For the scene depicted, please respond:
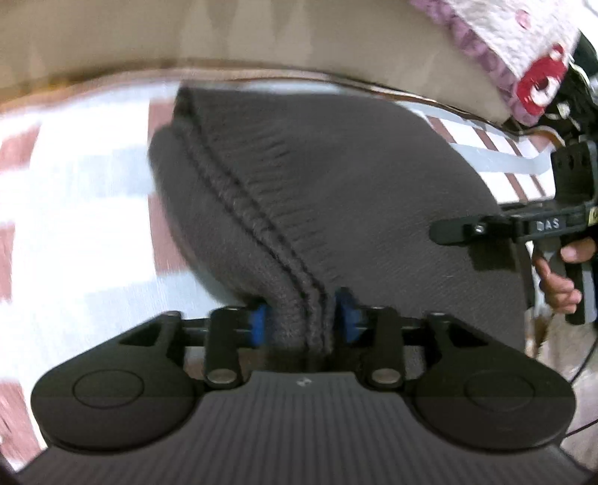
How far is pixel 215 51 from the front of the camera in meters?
0.31

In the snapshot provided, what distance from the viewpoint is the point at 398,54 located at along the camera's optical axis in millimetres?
397

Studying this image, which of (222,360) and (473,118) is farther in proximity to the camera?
(473,118)

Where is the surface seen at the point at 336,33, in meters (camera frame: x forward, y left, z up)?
(0.342, -0.053, 0.311)

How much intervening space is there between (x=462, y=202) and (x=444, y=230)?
0.04 meters

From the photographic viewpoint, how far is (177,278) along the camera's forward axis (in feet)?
0.59

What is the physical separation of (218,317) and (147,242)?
12.6cm

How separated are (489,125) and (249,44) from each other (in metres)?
0.66

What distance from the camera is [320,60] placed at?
383mm

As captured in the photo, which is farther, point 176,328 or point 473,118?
point 473,118

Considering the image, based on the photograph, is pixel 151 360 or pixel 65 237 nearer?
pixel 151 360

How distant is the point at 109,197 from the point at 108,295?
0.08 metres

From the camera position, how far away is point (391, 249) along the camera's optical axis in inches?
6.59

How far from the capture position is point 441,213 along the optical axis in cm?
18.9

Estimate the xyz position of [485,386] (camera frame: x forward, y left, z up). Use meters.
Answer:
(0.048, -0.043, -0.035)

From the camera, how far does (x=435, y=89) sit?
496 mm

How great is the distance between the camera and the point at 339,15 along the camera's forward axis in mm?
312

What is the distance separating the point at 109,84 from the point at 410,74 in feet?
1.66

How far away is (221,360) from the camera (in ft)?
0.22

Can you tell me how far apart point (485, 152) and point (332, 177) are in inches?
19.90

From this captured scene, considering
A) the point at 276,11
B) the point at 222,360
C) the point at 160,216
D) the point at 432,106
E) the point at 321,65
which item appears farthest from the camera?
the point at 432,106

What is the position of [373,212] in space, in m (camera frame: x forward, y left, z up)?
(0.175, -0.046, 0.016)

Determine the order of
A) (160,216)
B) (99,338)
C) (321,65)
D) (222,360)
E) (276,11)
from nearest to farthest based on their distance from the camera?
(222,360) → (99,338) → (160,216) → (276,11) → (321,65)
